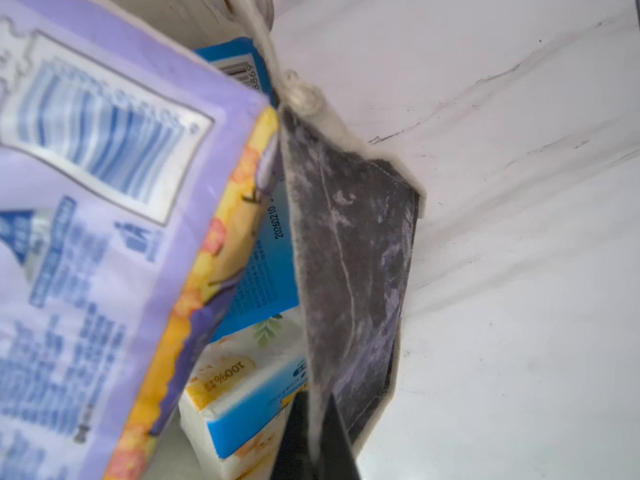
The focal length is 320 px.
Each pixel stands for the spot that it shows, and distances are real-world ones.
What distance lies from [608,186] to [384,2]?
1.088 ft

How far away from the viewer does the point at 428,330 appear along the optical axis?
0.340 m

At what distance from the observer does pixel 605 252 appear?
1.069ft

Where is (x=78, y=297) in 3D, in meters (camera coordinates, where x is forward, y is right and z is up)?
(0.069, -0.054, -0.012)

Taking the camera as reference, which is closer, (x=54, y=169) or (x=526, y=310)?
(x=54, y=169)

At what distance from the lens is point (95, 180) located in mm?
67

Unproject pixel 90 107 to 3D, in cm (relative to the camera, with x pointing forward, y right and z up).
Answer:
(6.6, -4.9, 2.7)

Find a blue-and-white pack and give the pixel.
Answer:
(243, 402)

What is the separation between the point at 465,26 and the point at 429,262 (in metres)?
0.277

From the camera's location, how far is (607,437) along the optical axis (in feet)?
0.993

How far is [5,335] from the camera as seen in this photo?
70 mm

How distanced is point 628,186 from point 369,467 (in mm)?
379

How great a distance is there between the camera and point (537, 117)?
1.171ft

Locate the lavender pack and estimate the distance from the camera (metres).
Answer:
(41, 230), 0.067 metres

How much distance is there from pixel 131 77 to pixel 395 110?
14.24 inches

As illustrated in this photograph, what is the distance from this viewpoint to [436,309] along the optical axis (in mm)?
342

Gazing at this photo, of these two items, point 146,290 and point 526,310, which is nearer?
point 146,290

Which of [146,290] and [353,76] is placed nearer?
[146,290]

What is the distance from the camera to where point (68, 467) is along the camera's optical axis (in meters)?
0.078
